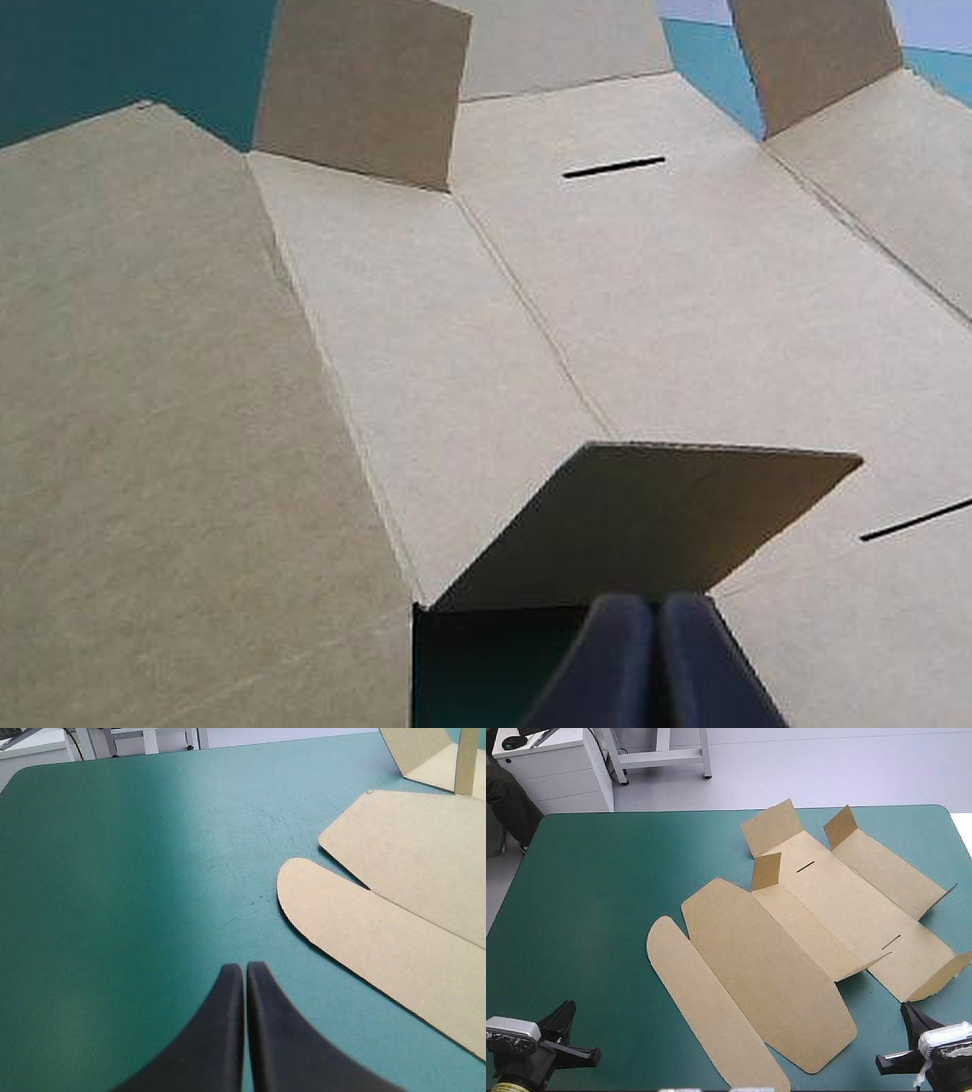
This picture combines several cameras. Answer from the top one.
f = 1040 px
Depth-wise, along the approach, the box at x=664, y=298 lies in front of the fingers by 34.3 centimetres.
Taken left-right from the claw, the box at x=664, y=298 is located 0.9 centimetres right.
